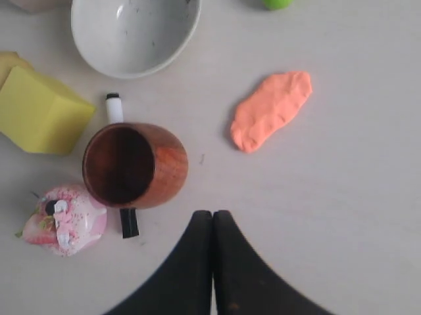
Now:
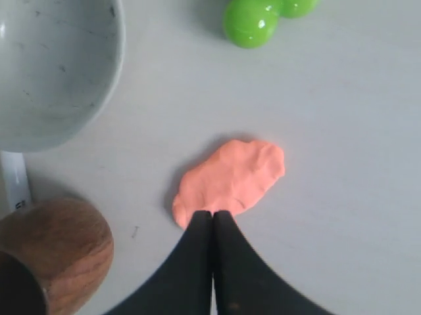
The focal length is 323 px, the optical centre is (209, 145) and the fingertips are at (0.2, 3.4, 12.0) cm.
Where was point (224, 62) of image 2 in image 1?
[263, 25]
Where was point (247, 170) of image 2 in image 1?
[284, 92]
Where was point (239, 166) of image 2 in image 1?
[278, 90]
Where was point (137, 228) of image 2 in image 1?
[204, 155]
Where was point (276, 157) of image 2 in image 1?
[305, 79]
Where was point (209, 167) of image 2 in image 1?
[256, 95]
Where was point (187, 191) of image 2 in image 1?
[240, 116]
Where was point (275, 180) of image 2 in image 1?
[306, 98]
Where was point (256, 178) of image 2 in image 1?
[291, 97]
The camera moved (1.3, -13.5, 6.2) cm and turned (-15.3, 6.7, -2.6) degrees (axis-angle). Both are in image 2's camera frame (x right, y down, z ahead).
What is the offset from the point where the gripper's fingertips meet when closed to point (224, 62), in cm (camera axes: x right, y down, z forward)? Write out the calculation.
Same point in image 1: (263, 25)
Lens distortion: small
Without the rotation = (263, 25) rotated by (15.3, -6.7, 2.6) degrees = (238, -82)
Shift in y = -82 - 62 = -144 px
Pixels from centre = -82 - 145 = -227 px
Depth = (focal length × move down - pixels from centre × move ahead) / shift = (323 × (-13.5) - (-227) × 6.2) / (-144) = (-4360.5 - (-1407.4)) / (-144) = -2953.1 / (-144) = 20.5 cm
Right of the camera = (x - centre x) × depth / focal length = (224 - 209) × 20.5 / 323 = 1.0 cm
Down from the camera = (y - centre y) × depth / focal length = (62 - 145) × 20.5 / 323 = -5.3 cm
From the fingertips = (right, down, depth) - fingertips = (1.0, -5.3, 20.5) - (0.2, 3.4, 12.0) = (0.8, -8.7, 8.5) cm
Between the fingers? no
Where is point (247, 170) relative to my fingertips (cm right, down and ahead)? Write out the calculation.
Same point in image 1: (284, 92)
Lens distortion: small
Without the rotation = (284, 92) rotated by (15.3, -6.7, 2.6) degrees = (254, 2)
Shift in y = 2 - 170 = -168 px
Pixels from centre = 2 - 145 = -143 px
Depth = (focal length × move down - pixels from centre × move ahead) / shift = (323 × (-13.5) - (-143) × 6.2) / (-168) = (-4360.5 - (-886.6)) / (-168) = -3473.9 / (-168) = 20.7 cm
Right of the camera = (x - centre x) × depth / focal length = (247 - 209) × 20.7 / 323 = 2.4 cm
Down from the camera = (y - centre y) × depth / focal length = (170 - 145) × 20.7 / 323 = 1.6 cm
From the fingertips = (right, down, depth) - fingertips = (2.4, 1.6, 20.7) - (0.2, 3.4, 12.0) = (2.2, -1.8, 8.7) cm
Between the fingers? no
